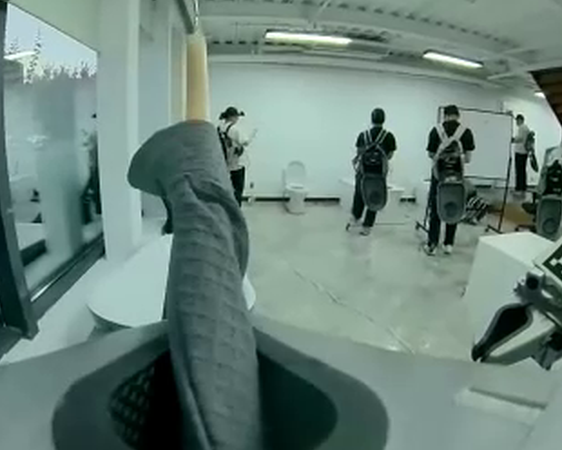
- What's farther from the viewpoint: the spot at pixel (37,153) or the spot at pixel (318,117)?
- The spot at pixel (318,117), by depth.
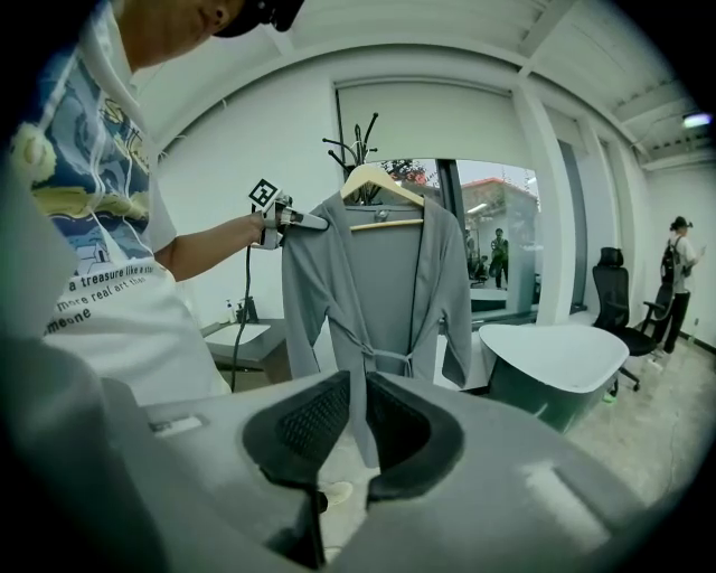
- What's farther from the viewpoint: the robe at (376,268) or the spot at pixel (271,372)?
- The spot at pixel (271,372), by depth.
